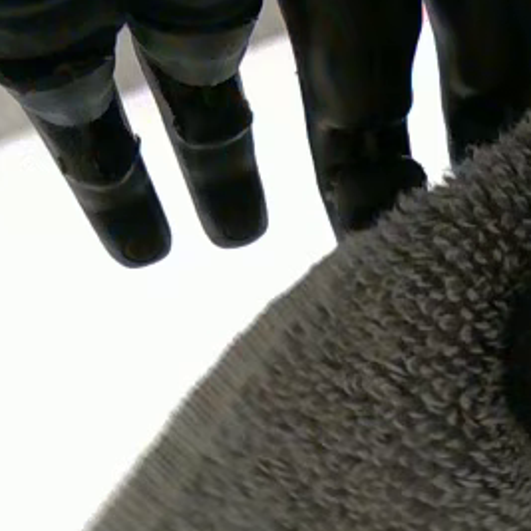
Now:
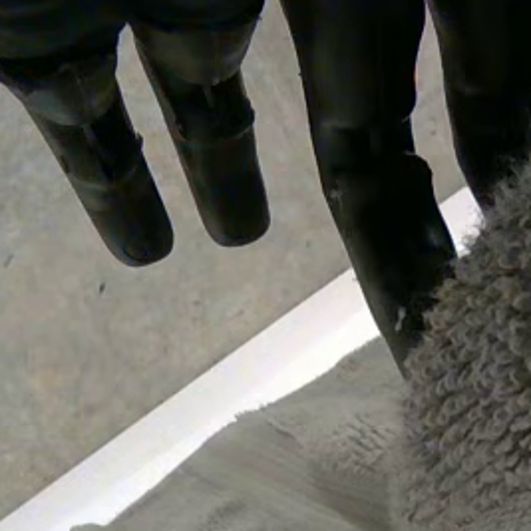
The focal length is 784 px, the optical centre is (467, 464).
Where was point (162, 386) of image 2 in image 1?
out of view
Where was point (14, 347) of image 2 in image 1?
out of view
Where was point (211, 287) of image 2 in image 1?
out of view
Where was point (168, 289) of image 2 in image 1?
out of view
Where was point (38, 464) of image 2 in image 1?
out of view
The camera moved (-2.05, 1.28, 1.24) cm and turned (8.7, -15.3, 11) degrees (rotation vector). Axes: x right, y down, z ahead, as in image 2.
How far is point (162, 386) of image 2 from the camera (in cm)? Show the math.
Same point in image 1: out of view, so can't triangulate
Estimated depth ≈ 64.7 cm
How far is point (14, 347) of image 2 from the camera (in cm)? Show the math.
Same point in image 1: out of view, so can't triangulate
Estimated depth ≈ 59.3 cm
